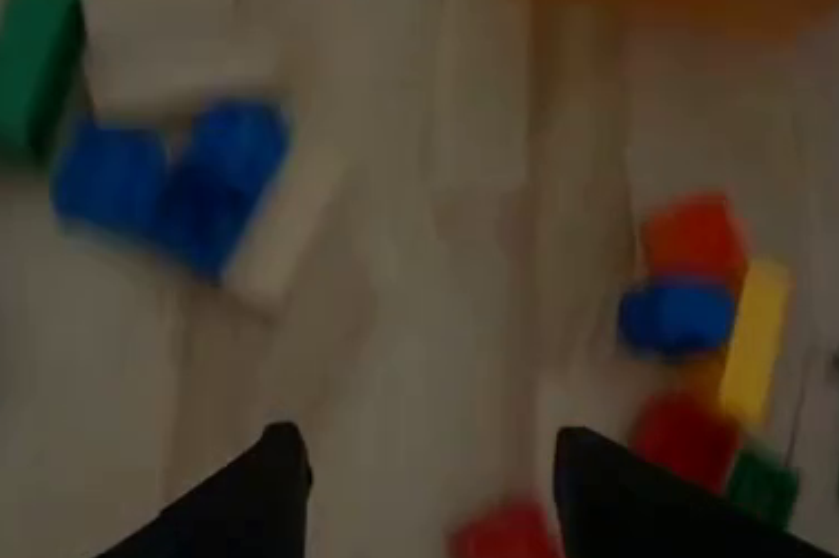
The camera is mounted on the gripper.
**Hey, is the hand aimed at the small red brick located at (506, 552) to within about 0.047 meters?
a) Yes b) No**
b)

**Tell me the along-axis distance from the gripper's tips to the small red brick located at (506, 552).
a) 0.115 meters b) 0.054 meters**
a)

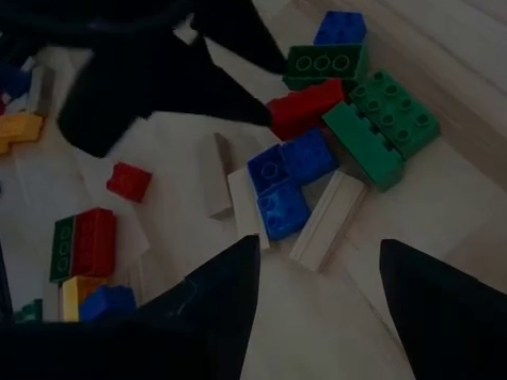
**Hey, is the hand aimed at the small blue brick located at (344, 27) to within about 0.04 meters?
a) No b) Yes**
a)

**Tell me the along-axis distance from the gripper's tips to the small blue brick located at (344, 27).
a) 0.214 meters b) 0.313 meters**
a)

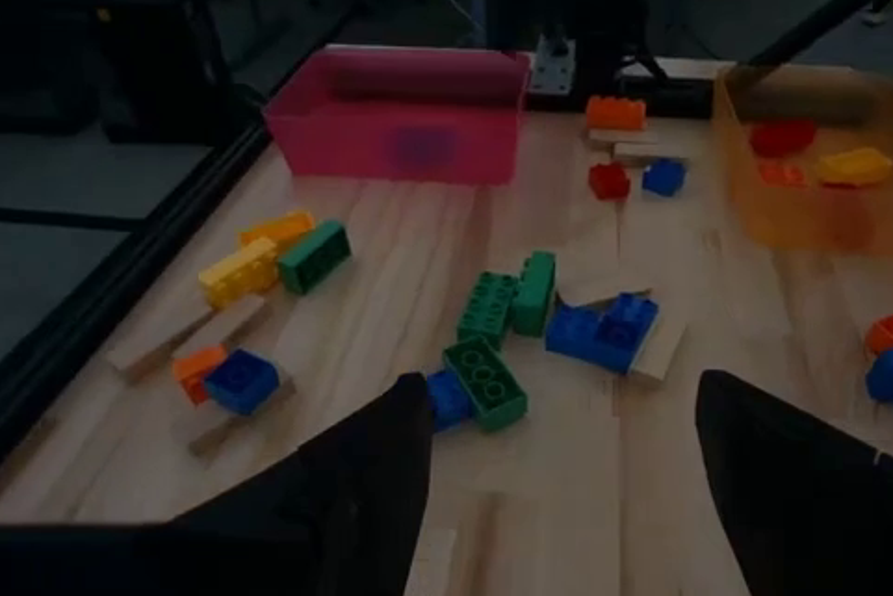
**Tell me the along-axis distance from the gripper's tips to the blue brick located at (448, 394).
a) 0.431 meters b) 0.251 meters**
b)

